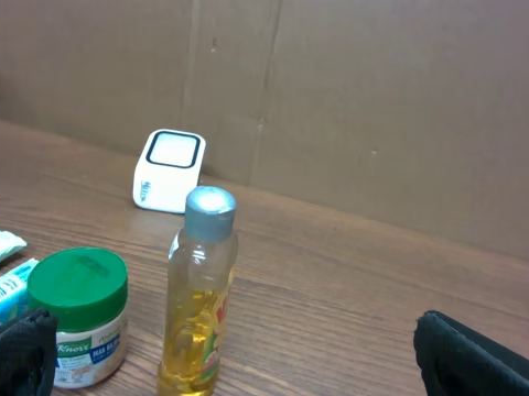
**What's the grasp width for the scanner?**
around 91 mm

**closer one? the bottle / the scanner**
the bottle

